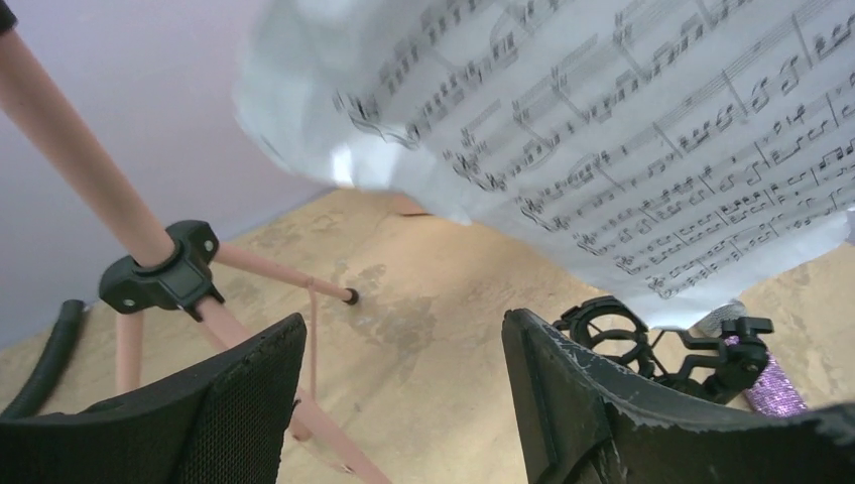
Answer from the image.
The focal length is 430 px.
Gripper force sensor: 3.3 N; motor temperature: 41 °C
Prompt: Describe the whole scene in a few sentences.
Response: A white sheet of printed music hangs across the upper right, above the two black ribbed fingers of a gripper. On the left is a frame of pinkish tubes joined by a black clamp, standing on a tan, stained floor. On the right, a black holder with a ring sits near a glittery purple object with a mesh head that looks like a microphone.

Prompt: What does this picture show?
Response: It shows a gripper's view of a sheet of printed music, a pinkish tubular stand with a black clamp, and a glittery purple microphone-like object over a tan floor.

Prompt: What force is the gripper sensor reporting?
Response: The gripper force sensor is reporting 3.3 N.

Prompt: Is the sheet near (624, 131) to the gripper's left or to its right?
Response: right

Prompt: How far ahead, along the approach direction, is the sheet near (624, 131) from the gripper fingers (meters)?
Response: 0.052

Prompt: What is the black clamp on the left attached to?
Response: The black clamp is attached to the pinkish metal tubes of a stand.

